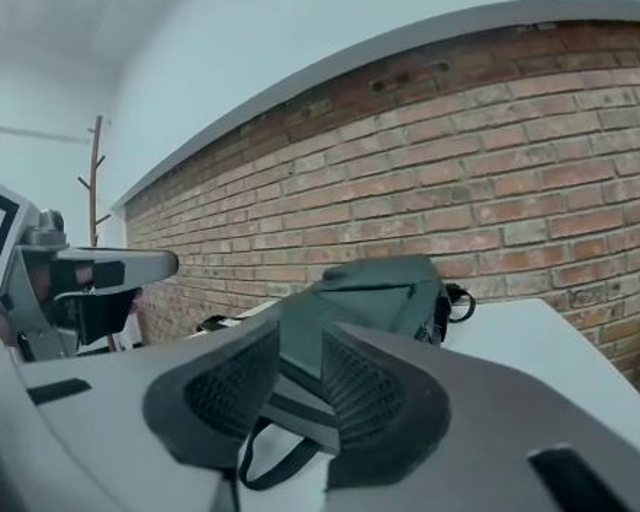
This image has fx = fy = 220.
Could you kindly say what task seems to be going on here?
The gripper seems to be reaching for or handling a bag on a table.
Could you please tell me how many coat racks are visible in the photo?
There is one coat rack.
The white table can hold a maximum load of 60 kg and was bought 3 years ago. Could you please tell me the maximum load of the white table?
60 kg.
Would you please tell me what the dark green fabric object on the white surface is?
A backpack.
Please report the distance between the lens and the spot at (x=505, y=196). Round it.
I'd say 0.44 m.
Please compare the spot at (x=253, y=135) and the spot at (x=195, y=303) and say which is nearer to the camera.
The spot at (x=253, y=135) is nearer.
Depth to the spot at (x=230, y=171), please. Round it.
Roughly 0.84 m.
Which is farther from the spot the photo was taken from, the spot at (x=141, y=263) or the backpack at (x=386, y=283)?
Looks like the backpack at (x=386, y=283).
